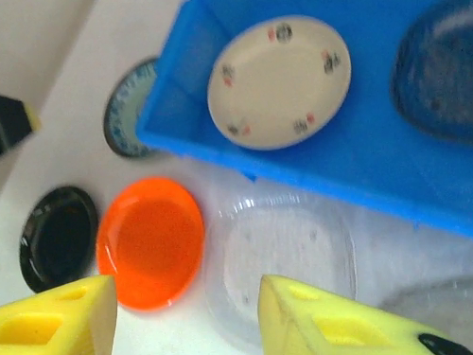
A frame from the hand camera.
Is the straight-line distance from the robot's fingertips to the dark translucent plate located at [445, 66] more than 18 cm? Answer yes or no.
Yes.
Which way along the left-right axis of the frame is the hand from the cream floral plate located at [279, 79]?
Left.
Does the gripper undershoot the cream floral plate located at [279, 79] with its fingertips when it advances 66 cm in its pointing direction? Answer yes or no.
No.
